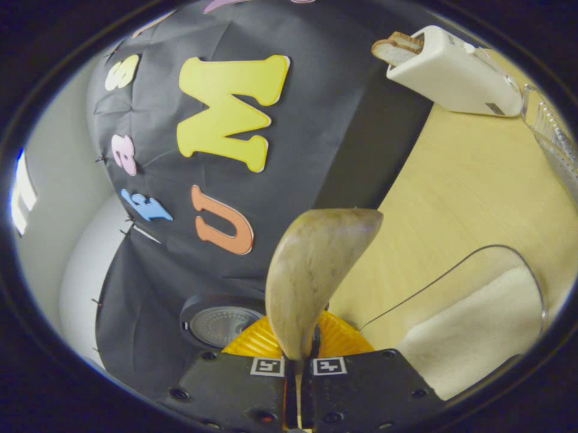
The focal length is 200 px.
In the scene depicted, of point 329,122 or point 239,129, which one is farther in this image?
point 239,129

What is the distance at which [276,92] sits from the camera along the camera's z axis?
0.351m

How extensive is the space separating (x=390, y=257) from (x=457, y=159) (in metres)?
0.290

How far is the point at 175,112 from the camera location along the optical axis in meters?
0.440

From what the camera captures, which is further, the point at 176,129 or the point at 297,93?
the point at 176,129

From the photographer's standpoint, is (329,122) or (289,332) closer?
(289,332)

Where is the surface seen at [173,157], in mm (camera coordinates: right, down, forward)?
(-417, -240, 572)

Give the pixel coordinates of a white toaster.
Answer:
(454, 66)

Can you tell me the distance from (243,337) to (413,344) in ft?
0.947

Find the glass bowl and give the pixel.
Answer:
(484, 325)

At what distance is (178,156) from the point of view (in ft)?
1.848

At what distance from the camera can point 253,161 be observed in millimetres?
504

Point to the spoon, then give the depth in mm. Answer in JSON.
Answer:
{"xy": [312, 276], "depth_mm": 65}

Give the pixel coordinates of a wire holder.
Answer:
(562, 144)

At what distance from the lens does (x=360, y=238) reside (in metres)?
0.066

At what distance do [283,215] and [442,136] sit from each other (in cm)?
50.1

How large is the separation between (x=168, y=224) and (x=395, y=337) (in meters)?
1.016

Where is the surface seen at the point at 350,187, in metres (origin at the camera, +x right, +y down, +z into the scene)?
(0.159, -0.085, 0.477)

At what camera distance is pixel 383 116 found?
0.334m

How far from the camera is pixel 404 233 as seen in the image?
0.380m

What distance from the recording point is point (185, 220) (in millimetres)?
765
